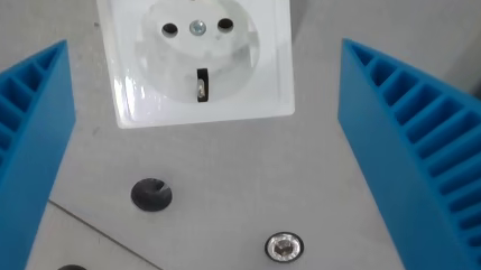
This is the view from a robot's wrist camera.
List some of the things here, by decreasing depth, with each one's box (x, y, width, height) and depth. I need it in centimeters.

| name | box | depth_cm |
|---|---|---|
| silver metal screw | [266, 233, 38, 30] | 31.3 |
| silver metal screw | [189, 20, 17, 16] | 22.8 |

